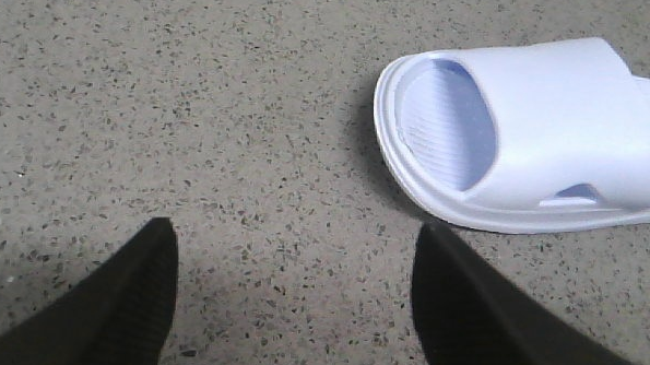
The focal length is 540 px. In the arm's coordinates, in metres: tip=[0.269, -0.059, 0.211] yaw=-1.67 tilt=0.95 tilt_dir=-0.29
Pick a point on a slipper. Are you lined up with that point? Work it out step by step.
Slipper: pixel (529, 138)
Where the gripper would land if it went straight down: (215, 339)
Offset right in the picture ≈ 0.119 m
Offset up in the picture ≈ 0.080 m
Picture right, in the arm's axes = (cos(yaw), sin(yaw)) = (cos(-1.67), sin(-1.67)) = (-0.099, -0.995)
Picture up, in the arm's axes = (-sin(yaw), cos(yaw)) = (0.995, -0.099)
Move = offset right × picture right + offset up × picture up = 0.119 × (-0.099, -0.995) + 0.080 × (0.995, -0.099) = (0.068, -0.126) m
Goal = tip + move = (0.269, -0.059) + (0.068, -0.126) = (0.337, -0.185) m
Distance to move = √(0.068² + (-0.126)²) = 0.143 m
Lined up (within 0.02 m)? 0.143 ≥ 0.02, so no
